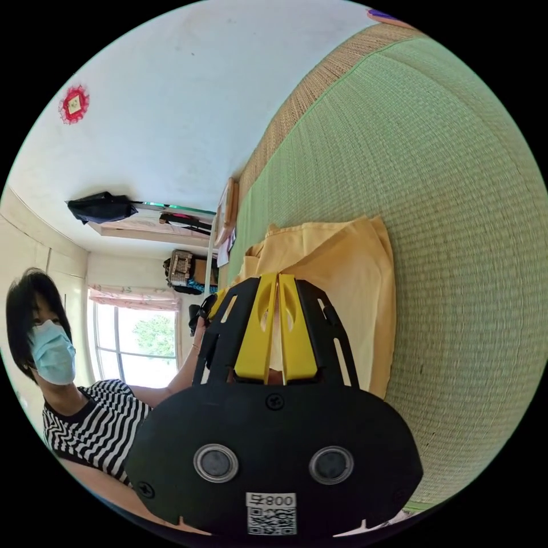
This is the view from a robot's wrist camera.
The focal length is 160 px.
For pixel (164,245) versus pixel (135,304), closer to the camera is pixel (164,245).
Looking through the camera, pixel (176,344) is about 9.0 ft away.
The camera sees pixel (354,282) at a depth of 0.6 ft.
The Euclidean distance from pixel (135,304) to pixel (164,245) measures 4.9 ft.
